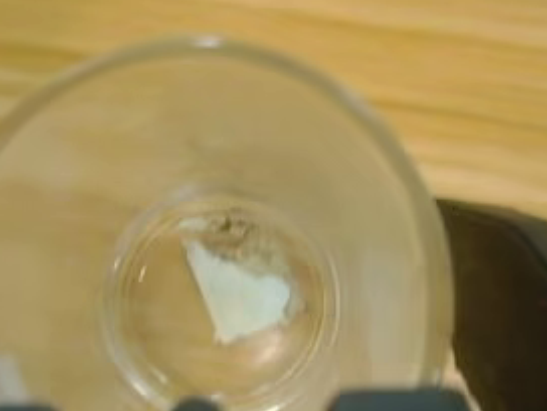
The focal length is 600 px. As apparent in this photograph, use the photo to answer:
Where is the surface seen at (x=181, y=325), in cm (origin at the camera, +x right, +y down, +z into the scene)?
(-2.3, 3.0, 14.7)

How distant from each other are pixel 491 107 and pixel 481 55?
0.047ft

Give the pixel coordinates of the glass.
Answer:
(190, 236)

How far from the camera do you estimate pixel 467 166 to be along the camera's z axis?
0.552ft

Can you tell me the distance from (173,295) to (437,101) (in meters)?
0.087

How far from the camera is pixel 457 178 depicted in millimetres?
168

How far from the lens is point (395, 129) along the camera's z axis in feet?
0.557

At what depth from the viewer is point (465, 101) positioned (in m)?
0.171

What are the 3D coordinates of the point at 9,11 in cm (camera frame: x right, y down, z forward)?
(-7.9, -5.8, 17.6)

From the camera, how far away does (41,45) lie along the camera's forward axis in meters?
0.175

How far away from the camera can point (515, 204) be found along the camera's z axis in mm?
167

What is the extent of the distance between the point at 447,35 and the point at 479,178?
0.040 meters

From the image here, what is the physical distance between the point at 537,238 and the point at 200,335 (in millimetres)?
83

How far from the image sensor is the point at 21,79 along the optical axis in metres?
0.173

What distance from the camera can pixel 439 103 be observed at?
171 millimetres
